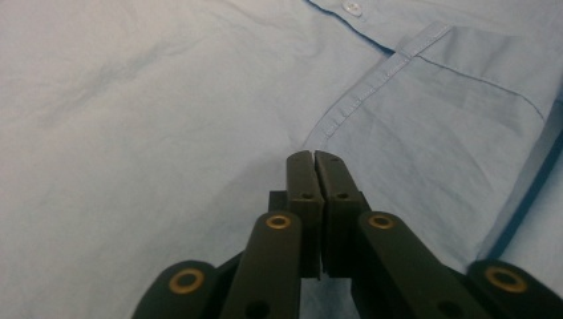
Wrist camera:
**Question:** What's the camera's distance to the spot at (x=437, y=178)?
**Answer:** About 4.2 in

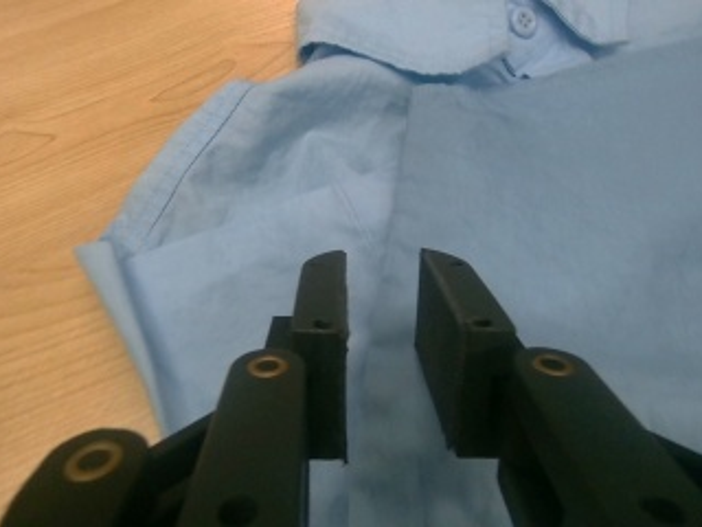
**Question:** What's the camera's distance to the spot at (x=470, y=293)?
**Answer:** About 3.4 in

